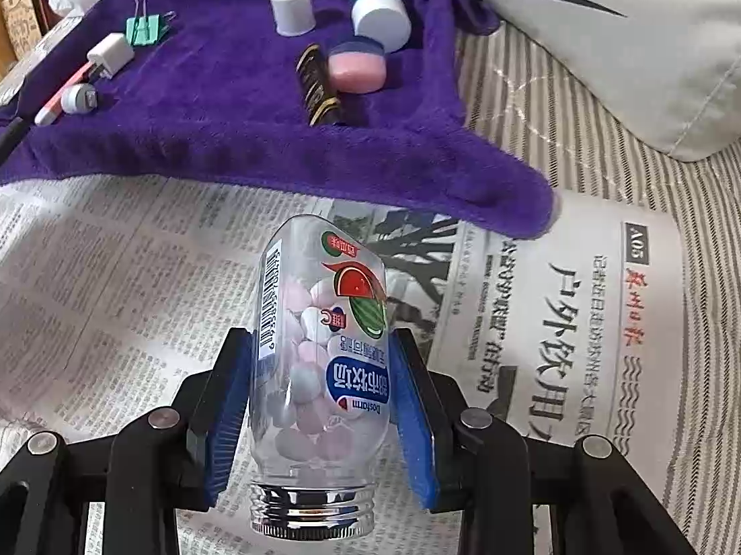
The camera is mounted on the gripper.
- With the gripper opened to 1.8 centimeters, will the candy bottle at pixel (320, 379) fit between the fingers?
Options: Yes | No
- No
- I'm trying to tell which is farther from the camera, the candy bottle at pixel (320, 379) or the purple towel at pixel (208, 103).
Options: the candy bottle | the purple towel
- the purple towel
- How far away does the newspaper at pixel (70, 306) sit from the point where this was shot?
Options: 19.0 centimeters | 65.1 centimeters | 35.1 centimeters
- 19.0 centimeters
